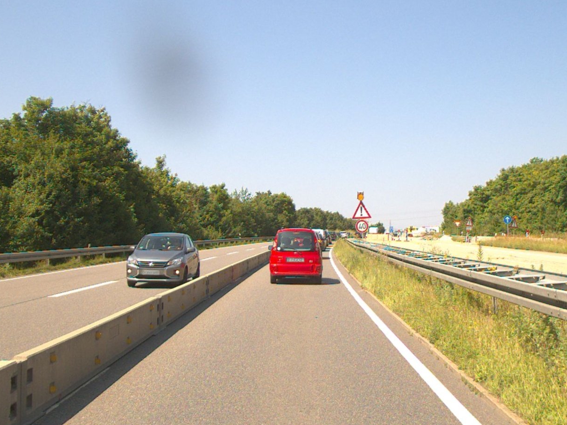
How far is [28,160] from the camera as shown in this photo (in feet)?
132

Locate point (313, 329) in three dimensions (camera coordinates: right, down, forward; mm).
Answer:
(487, 1808, 12158)

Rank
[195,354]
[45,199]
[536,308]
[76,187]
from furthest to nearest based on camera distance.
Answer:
[76,187], [45,199], [195,354], [536,308]

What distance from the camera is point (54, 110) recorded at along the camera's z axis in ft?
145

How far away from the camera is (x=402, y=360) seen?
909 centimetres

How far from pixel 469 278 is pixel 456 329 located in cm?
267

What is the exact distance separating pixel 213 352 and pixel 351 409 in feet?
11.2

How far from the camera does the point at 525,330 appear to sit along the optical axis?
27.8 feet

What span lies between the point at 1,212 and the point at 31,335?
75.3 feet

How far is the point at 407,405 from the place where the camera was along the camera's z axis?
6.72 metres

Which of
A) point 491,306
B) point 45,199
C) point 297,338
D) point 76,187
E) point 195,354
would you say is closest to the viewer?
point 195,354

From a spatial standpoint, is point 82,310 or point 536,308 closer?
point 536,308

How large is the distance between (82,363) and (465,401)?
3.74 meters

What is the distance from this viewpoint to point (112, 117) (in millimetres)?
49443

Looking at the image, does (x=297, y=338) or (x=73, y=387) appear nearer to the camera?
(x=73, y=387)

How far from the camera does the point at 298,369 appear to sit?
8.60 meters

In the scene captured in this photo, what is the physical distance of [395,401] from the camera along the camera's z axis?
6914 mm

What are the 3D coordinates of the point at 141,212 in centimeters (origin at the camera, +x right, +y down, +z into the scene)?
(-1090, 6, 5842)

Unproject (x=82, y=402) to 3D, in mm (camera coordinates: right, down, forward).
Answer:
(-1833, 1652, 6899)

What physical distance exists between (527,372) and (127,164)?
52.5m

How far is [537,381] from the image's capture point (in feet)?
21.3

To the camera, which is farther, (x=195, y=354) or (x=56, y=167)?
(x=56, y=167)

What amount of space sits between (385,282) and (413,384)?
11.4 meters
